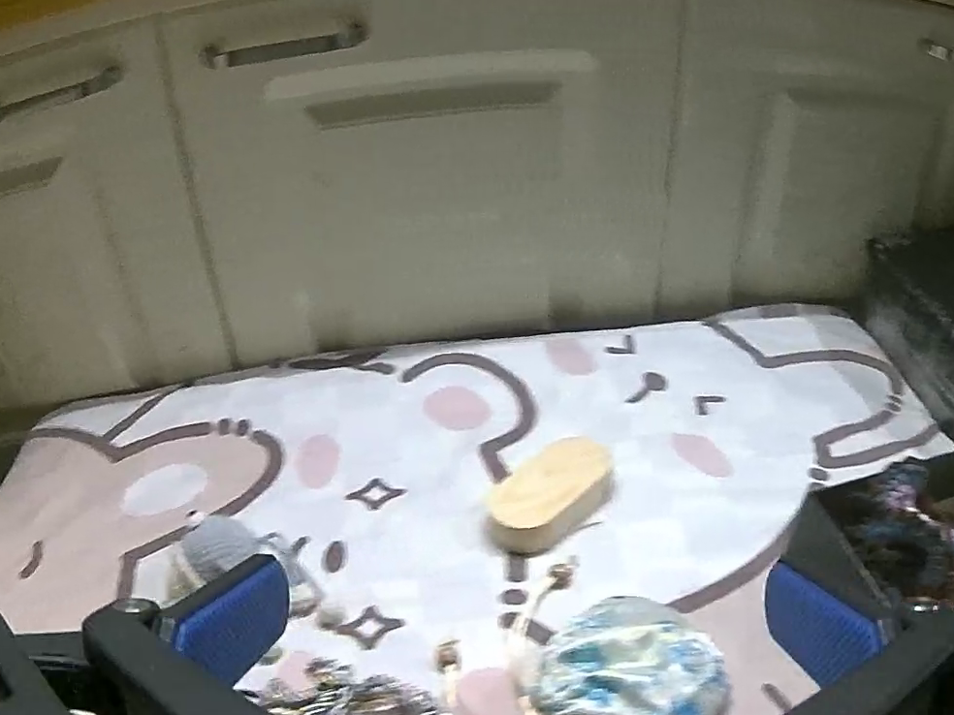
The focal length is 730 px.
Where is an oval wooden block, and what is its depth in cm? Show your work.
Location: (557, 488)
Edge pixels: (525, 462), (576, 526)
Size in pixels = √((576 − 525)² + (526 − 462)²) = 82 px
True size ≈ 4.9 cm
Distance from the camera = focal length × true size ÷ size in pixels = 730 × 4.9 ÷ 82 = 43.6 cm
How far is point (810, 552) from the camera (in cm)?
35.7
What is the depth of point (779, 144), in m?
0.514
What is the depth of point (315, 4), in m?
0.381
